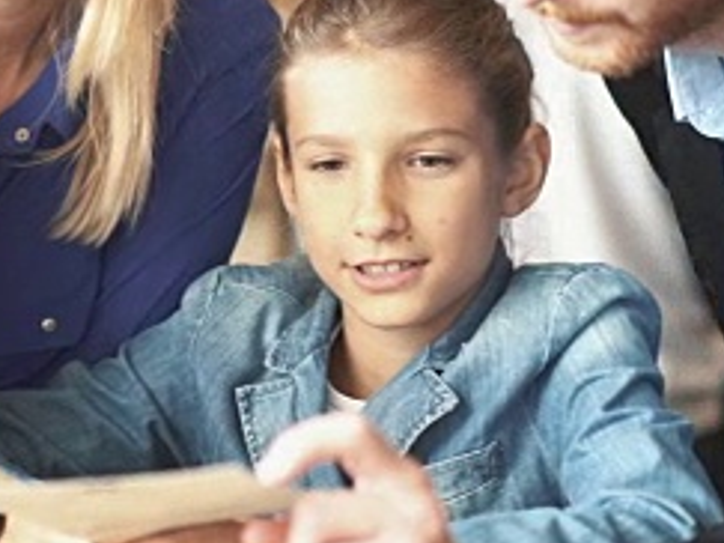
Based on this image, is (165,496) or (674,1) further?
(674,1)

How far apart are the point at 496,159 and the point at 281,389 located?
0.77 feet

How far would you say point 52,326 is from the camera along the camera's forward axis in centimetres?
242

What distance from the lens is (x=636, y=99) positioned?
2360 mm

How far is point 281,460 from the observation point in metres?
1.65

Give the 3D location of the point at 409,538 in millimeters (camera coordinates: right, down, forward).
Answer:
(26, 147, 1627)

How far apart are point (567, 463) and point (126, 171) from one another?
529 millimetres

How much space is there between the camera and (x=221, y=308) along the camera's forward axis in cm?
226

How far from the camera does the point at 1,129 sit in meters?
2.44

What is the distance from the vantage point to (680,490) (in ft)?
6.46

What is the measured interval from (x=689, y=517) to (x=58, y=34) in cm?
80

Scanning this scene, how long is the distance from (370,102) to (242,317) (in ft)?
0.66

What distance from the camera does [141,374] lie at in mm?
2291

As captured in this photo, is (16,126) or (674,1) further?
(16,126)

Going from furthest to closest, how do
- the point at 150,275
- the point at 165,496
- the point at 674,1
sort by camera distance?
1. the point at 150,275
2. the point at 674,1
3. the point at 165,496

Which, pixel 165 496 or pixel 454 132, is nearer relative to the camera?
pixel 165 496

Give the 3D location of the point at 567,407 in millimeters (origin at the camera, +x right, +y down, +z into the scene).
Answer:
(146, 96, 2089)

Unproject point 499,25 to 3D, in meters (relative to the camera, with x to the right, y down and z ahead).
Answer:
(0.11, -0.19, 2.25)

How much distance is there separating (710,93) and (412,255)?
0.95ft

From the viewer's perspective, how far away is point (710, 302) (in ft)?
7.99

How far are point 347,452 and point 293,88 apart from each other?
64 cm

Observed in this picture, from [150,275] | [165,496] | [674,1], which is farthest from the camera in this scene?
[150,275]

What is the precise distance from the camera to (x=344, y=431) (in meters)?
1.64
